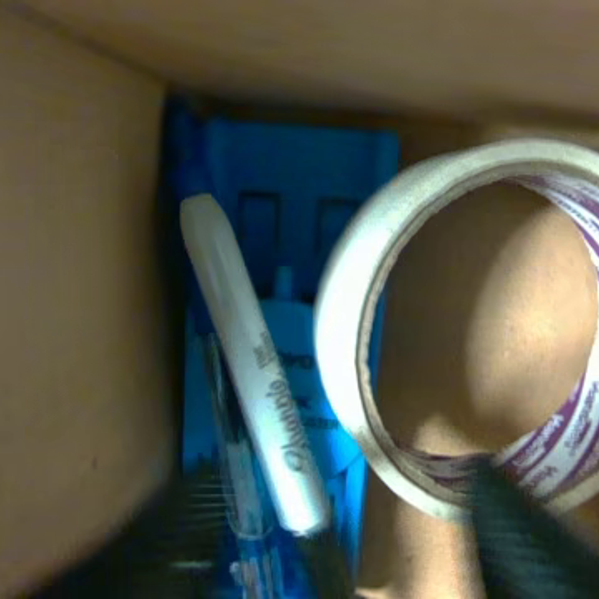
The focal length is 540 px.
Direction to move the gripper sideways, toward the blue package: left.
The vertical direction in the image that takes the gripper away from the blue package is down.
